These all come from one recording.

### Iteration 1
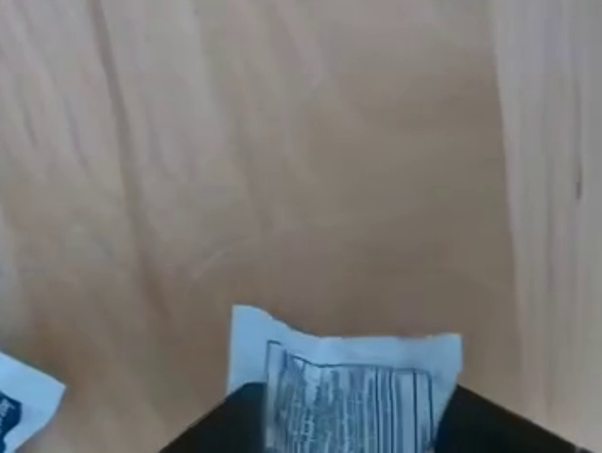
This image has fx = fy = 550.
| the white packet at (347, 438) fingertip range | 13mm |

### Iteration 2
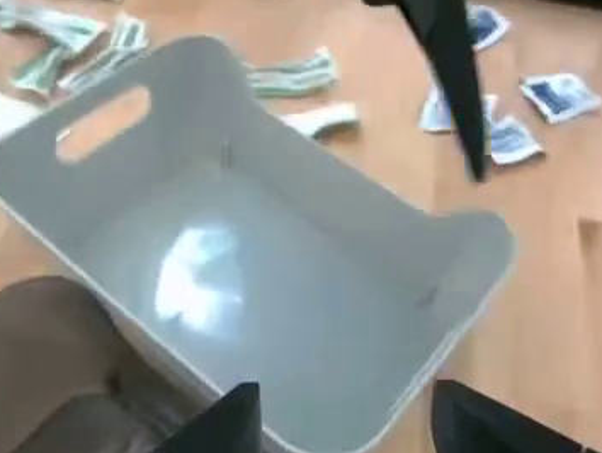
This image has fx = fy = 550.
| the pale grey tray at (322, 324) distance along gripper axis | 169mm |

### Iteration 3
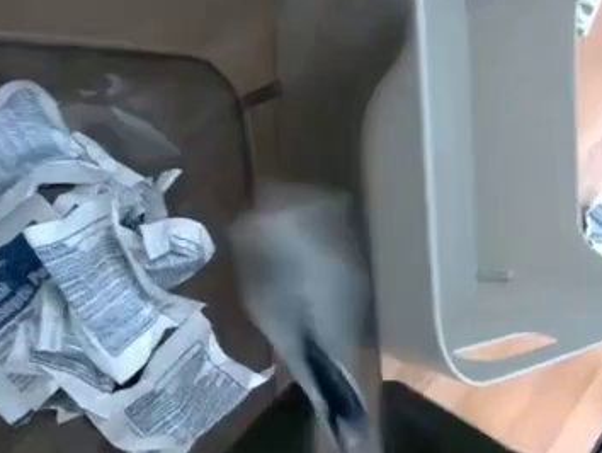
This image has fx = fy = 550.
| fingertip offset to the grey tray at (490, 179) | right: 93mm, then up: 18mm, then forward: 196mm |
